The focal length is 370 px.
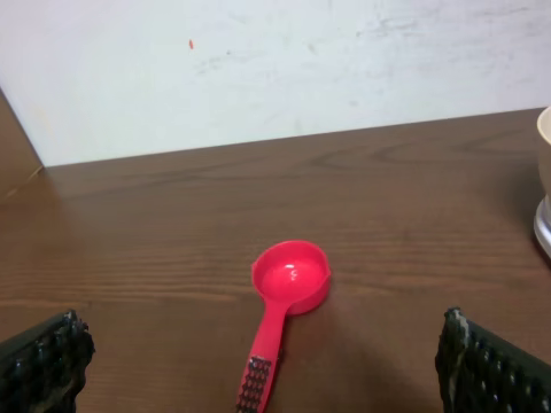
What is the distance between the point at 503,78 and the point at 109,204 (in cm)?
59.0

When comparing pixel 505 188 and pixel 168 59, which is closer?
pixel 505 188

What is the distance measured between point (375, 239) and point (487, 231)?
102mm

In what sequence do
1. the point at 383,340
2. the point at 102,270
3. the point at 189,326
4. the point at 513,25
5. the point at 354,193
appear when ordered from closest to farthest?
the point at 383,340, the point at 189,326, the point at 102,270, the point at 354,193, the point at 513,25

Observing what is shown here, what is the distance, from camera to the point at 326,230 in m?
0.39

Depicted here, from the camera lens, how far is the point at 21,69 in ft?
1.95

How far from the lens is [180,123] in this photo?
24.44 inches

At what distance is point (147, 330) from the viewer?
316mm

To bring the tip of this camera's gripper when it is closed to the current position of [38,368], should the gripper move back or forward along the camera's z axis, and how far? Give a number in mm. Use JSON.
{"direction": "back", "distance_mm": 18}

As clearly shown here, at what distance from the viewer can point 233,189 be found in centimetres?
49.9

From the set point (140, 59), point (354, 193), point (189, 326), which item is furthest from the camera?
point (140, 59)

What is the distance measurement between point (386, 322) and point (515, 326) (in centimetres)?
8.8

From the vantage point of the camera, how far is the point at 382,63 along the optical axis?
1.772 ft

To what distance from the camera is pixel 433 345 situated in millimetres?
262

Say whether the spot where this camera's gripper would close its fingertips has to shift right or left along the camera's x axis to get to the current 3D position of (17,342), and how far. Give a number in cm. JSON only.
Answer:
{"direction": "left", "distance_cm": 4.8}

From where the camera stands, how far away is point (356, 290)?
1.036ft

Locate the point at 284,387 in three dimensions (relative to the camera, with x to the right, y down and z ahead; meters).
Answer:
(0.006, 0.124, 0.254)

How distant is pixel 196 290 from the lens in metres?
0.35

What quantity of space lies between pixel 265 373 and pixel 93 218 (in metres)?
0.36

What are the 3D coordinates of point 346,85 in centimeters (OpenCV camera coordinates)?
(10.6, -18.2, 56.2)

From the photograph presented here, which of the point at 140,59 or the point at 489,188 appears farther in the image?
the point at 140,59

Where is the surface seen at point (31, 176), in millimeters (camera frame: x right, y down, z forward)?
(-443, -55, 662)

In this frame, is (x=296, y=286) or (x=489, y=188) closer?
(x=296, y=286)

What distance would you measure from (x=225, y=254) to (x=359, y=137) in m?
0.30

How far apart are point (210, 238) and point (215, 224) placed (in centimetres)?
2.5

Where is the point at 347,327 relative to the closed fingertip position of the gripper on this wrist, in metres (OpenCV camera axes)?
(0.058, 0.059, 0.192)

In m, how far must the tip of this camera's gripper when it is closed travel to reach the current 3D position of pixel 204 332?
0.23
